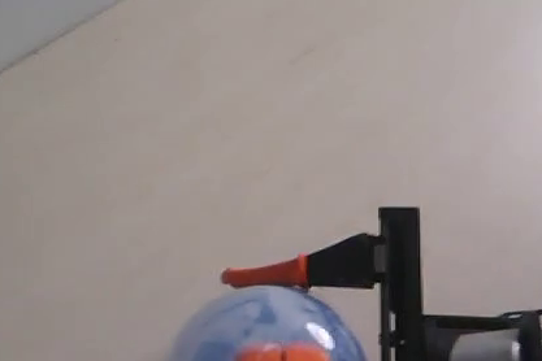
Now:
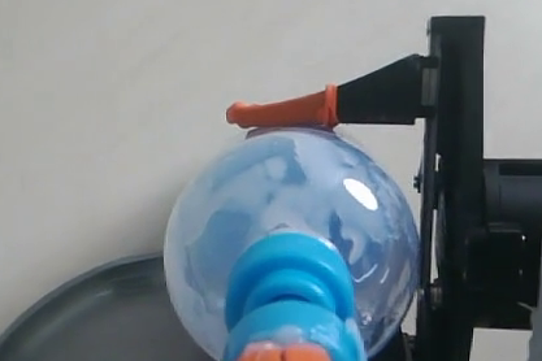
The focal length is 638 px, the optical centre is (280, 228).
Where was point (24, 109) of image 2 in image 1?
[48, 296]
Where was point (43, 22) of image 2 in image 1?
[68, 224]
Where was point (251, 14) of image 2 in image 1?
[241, 208]
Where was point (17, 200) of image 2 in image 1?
out of view
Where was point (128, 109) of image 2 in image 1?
[137, 291]
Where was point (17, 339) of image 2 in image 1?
out of view
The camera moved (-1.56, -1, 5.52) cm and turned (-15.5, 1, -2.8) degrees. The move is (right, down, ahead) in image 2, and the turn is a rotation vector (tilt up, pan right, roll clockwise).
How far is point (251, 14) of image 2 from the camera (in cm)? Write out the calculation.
In image 1: (241, 208)
Lens distortion: small
Without the rotation = (241, 208) rotated by (15.5, -1, 2.8) degrees = (233, 27)
Parallax in x = 233 − 251 = -18 px
Pixels from centre = 233 − 280 = -47 px
Depth = (focal length × move right − pixels from centre × move ahead) / parallax = (638 × (-1.56) − (-47) × 5.52) / (-18) = (-995.28 − (-259.44)) / (-18) = -735.84 / (-18) = 40.9 cm
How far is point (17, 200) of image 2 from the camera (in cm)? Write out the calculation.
In image 1: out of view, so can't triangulate
Depth by eye ≈ 37.3 cm
